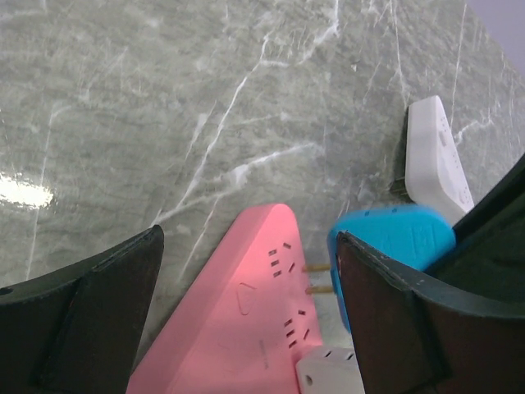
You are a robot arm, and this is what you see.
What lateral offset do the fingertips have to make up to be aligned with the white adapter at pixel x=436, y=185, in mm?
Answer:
162 mm right.
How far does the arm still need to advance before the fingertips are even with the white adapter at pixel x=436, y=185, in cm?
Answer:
11.3 cm.
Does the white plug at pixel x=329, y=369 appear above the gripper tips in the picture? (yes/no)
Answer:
No.
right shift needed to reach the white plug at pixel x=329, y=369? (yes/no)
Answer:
Yes.
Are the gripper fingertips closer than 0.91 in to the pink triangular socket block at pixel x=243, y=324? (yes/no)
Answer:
No.
